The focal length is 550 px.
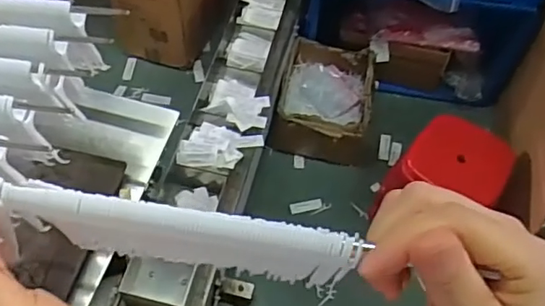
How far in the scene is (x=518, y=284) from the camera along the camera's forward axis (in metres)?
0.225

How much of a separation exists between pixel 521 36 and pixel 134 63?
4.039 feet

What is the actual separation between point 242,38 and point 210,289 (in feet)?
2.148

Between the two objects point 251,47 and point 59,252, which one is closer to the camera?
point 59,252

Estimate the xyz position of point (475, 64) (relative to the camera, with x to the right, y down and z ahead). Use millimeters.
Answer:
(679, -296, 1836)

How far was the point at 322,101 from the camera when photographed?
66.07 inches

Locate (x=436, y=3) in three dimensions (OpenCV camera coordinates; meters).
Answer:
(0.447, -0.410, 1.504)

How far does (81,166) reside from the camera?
0.446 meters

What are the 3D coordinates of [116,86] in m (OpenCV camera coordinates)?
(-0.522, -0.223, 1.833)

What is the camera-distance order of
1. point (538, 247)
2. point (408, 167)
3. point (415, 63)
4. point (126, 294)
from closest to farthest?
point (538, 247) < point (126, 294) < point (408, 167) < point (415, 63)

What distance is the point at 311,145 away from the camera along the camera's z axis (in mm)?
1625

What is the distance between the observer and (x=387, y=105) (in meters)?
1.730

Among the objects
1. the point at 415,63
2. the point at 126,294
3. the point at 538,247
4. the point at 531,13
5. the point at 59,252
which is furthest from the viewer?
the point at 415,63

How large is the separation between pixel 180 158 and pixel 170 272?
247mm

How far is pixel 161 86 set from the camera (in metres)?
1.890

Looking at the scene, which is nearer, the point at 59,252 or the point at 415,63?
the point at 59,252

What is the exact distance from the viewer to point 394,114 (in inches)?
68.28

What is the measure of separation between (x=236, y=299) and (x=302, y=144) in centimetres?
49.8

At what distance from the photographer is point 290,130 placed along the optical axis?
164.6 centimetres

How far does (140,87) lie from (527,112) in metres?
1.173

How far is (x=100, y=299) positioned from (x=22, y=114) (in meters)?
0.861

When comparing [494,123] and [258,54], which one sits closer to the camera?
[258,54]

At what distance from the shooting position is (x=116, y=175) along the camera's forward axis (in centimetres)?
44.6
